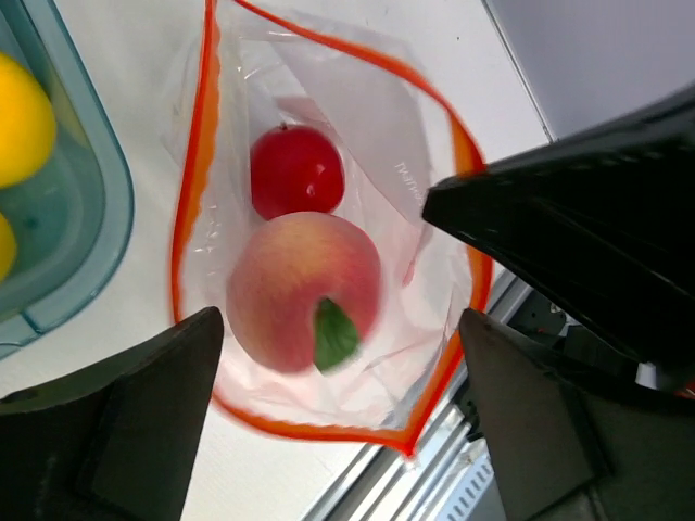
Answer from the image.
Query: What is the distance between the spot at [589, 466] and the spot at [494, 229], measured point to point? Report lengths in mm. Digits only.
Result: 78
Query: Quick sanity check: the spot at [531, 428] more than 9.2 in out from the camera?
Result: No.
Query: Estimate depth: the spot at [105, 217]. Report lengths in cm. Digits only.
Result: 22.9
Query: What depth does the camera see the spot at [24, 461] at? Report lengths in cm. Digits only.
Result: 5.7
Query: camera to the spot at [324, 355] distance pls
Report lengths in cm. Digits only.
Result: 19.0
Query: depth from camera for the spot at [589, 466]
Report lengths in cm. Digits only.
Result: 7.2
